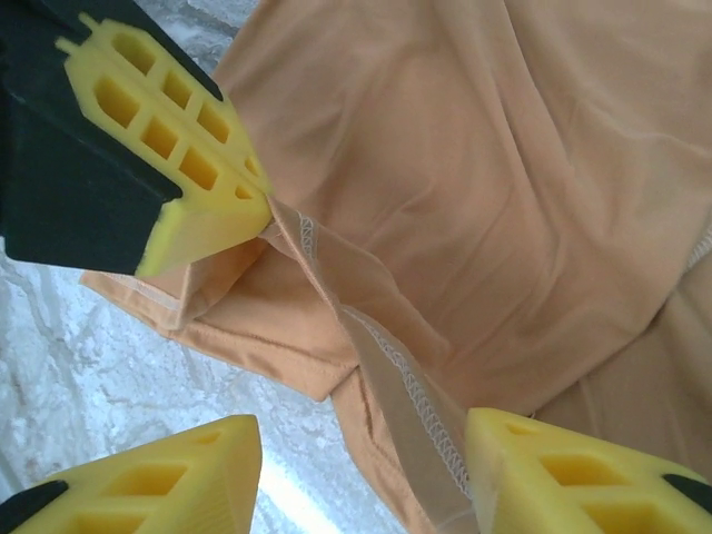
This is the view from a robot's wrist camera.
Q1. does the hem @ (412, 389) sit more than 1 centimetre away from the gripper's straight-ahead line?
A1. Yes.

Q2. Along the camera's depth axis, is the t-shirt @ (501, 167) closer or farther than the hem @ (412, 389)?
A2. farther

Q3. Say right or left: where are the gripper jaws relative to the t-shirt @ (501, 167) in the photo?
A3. left

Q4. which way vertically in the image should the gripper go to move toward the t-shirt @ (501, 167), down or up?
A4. up

